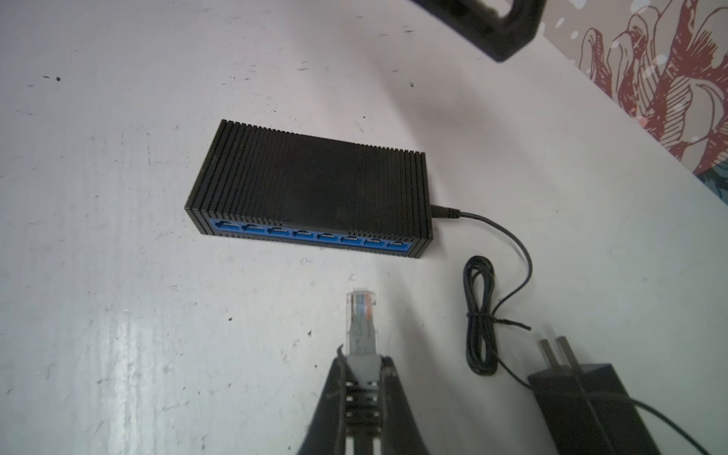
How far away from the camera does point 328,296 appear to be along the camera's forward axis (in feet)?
0.504

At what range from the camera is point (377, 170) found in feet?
0.557

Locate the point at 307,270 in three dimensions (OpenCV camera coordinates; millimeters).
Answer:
(-34, 27, 159)

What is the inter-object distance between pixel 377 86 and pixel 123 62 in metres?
0.217

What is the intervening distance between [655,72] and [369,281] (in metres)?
0.435

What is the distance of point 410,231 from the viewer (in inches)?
5.98

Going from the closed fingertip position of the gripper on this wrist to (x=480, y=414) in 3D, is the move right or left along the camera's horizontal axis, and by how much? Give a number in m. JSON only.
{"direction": "right", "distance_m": 0.065}

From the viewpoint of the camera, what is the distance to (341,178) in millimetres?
162

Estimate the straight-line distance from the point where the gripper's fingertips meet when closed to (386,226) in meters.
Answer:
0.077

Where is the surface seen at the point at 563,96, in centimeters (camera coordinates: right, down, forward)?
(23.7, -14.1, 30.2)

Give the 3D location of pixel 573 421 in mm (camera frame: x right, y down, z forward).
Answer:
(104, 91, 125)

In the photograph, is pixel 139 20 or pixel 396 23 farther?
pixel 396 23

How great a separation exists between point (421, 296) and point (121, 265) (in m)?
0.175

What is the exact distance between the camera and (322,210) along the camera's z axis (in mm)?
150

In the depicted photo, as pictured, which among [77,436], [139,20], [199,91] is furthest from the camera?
[139,20]

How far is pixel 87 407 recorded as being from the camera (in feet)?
0.375

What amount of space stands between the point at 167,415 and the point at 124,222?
0.345 ft

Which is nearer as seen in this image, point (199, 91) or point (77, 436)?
point (77, 436)

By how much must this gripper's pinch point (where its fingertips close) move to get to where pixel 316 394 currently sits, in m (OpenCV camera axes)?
(-0.023, 0.031, 0.036)

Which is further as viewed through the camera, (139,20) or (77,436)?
(139,20)

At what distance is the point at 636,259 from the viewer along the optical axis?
0.676 feet

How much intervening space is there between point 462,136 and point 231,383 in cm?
24.6

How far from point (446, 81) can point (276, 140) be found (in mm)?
207

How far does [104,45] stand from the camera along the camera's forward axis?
0.712ft

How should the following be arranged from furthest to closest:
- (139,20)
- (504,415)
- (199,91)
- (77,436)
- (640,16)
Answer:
1. (640,16)
2. (139,20)
3. (199,91)
4. (504,415)
5. (77,436)

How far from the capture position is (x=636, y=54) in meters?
0.321

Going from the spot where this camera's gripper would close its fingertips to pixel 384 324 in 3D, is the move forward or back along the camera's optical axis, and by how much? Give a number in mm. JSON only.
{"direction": "forward", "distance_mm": 57}
